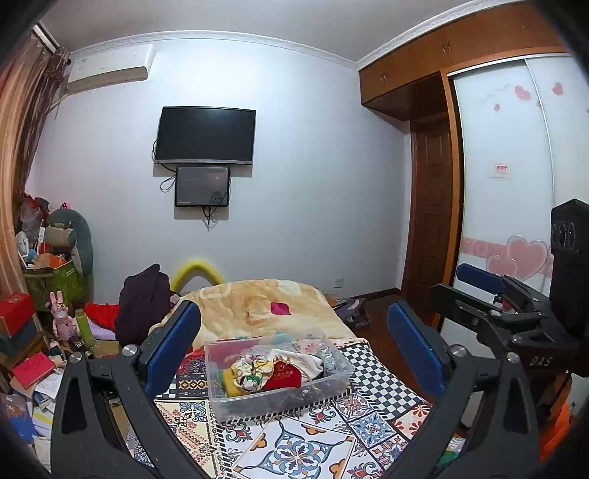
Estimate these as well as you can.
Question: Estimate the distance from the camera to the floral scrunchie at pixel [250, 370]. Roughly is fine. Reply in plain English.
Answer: The camera's distance to the floral scrunchie at pixel [250, 370] comes out to 0.33 metres.

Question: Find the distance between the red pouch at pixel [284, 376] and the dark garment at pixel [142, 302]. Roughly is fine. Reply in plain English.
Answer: The red pouch at pixel [284, 376] and the dark garment at pixel [142, 302] are 0.78 metres apart.

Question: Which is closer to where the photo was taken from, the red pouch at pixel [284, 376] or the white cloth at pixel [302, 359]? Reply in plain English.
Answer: For the red pouch at pixel [284, 376] versus the white cloth at pixel [302, 359], closer to the camera is the red pouch.

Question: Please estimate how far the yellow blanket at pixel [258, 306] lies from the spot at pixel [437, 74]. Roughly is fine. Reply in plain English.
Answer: As the crow flies, the yellow blanket at pixel [258, 306] to the spot at pixel [437, 74] is 1.93 metres.

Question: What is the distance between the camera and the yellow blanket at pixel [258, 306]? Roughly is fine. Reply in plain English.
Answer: In camera coordinates, the yellow blanket at pixel [258, 306] has a depth of 0.93 metres.

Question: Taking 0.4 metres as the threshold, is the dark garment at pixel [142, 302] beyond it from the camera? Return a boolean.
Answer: True

